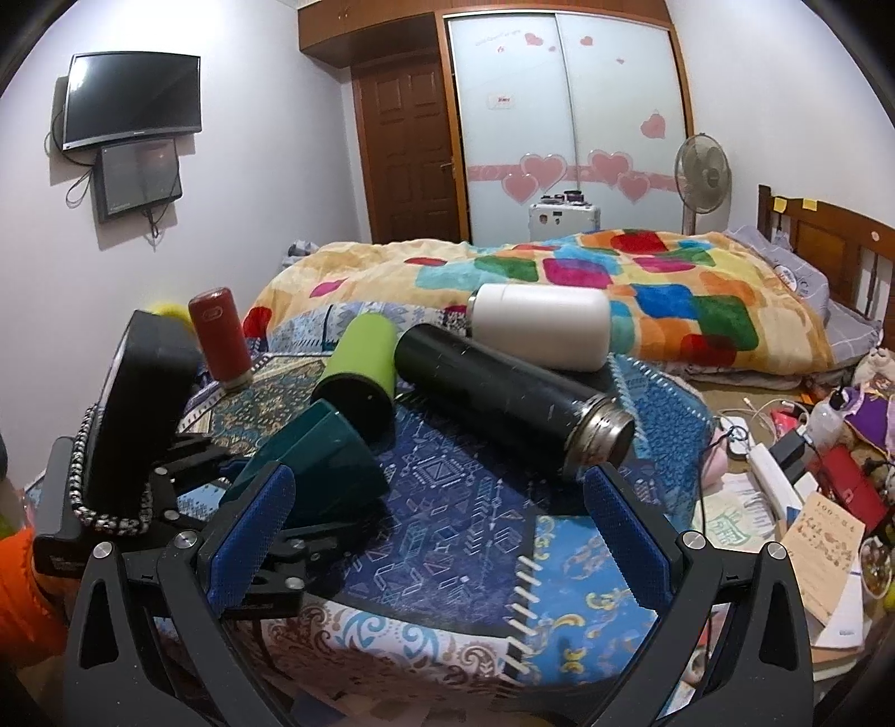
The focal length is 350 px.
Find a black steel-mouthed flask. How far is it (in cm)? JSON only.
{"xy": [554, 420], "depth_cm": 18.8}
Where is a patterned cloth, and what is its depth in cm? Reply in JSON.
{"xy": [703, 301], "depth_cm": 58.3}
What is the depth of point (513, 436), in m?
0.212
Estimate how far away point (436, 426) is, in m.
0.282
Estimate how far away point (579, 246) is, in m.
0.892
